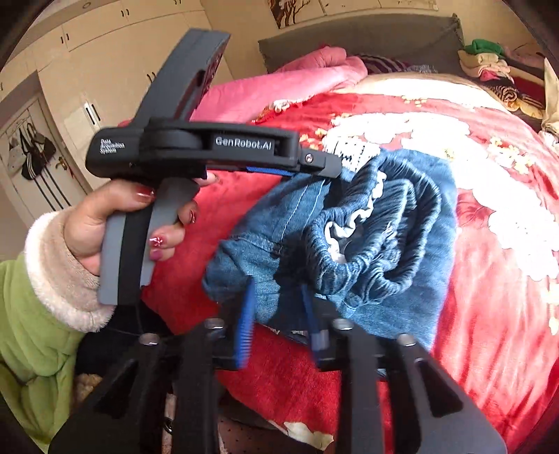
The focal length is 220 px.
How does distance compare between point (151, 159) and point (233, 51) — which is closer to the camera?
point (151, 159)

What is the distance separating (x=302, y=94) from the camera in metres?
0.734

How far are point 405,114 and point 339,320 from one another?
507mm

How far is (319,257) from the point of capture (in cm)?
11.9

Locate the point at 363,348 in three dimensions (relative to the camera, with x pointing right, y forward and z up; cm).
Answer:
(3.0, 6.3, -4.2)

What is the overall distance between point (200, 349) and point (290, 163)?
0.317ft

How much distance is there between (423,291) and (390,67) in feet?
5.865

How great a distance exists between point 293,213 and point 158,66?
2.743m

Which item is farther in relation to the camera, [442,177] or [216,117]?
[216,117]

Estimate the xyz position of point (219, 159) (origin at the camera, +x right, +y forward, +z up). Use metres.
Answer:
(-0.029, 0.099, 0.035)

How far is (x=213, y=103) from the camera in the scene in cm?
64.6

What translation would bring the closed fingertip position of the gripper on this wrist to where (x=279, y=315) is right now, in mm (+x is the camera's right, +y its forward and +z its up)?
(0, 7, -21)

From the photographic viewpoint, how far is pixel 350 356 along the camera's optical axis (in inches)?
2.34

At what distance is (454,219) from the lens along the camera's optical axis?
136mm

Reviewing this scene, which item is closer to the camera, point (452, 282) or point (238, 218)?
point (452, 282)

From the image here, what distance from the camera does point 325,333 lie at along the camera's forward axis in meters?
0.079

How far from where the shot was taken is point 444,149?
0.800 feet

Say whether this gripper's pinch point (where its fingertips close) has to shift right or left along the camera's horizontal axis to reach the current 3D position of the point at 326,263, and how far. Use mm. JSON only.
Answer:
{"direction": "right", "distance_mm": 26}

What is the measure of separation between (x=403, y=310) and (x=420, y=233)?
0.055m

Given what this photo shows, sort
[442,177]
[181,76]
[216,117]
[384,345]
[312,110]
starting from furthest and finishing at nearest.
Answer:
[216,117]
[312,110]
[442,177]
[181,76]
[384,345]

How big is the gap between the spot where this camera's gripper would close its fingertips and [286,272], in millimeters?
21

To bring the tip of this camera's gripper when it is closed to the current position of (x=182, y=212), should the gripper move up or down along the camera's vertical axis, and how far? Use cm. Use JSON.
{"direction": "up", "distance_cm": 4.8}

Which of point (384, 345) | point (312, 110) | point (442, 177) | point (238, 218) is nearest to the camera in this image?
point (384, 345)

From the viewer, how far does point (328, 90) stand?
802 millimetres

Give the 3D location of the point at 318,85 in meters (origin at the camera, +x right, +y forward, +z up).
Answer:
(0.176, 0.763, 0.625)

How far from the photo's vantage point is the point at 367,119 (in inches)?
15.27

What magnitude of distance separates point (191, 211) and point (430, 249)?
17.9 cm
